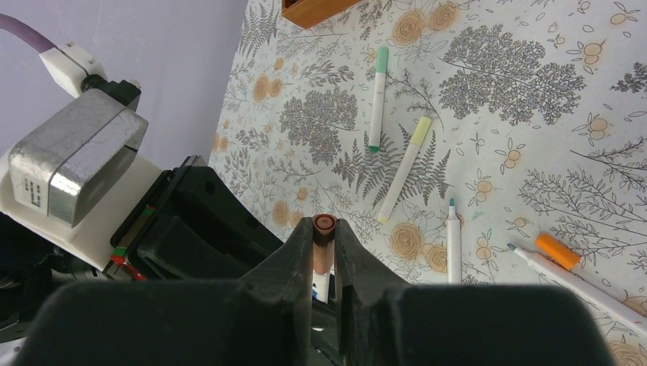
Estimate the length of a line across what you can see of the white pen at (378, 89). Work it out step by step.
Physical size ≈ 12.5 cm
Opposite edges: (373, 152), (383, 46)
Size in the image = √((383 - 373)² + (152 - 46)²) = 106 px
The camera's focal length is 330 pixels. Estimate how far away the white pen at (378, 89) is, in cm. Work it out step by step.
Depth = focal length × physical size / size in the image = 330 × 12.5 / 106 = 38.9 cm
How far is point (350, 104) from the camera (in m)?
0.422
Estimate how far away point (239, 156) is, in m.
0.595
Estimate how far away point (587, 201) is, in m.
0.251
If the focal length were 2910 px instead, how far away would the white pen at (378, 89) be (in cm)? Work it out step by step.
Depth = focal length × physical size / size in the image = 2910 × 12.5 / 106 = 343.2 cm
